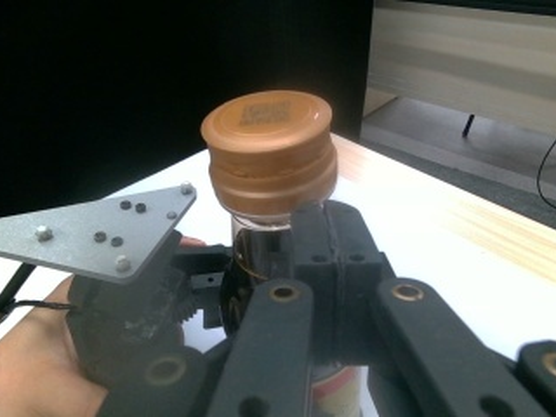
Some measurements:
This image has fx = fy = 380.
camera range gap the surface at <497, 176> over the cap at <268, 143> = 1.38 meters
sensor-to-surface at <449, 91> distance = 1.44 meters
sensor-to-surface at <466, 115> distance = 1.87 meters
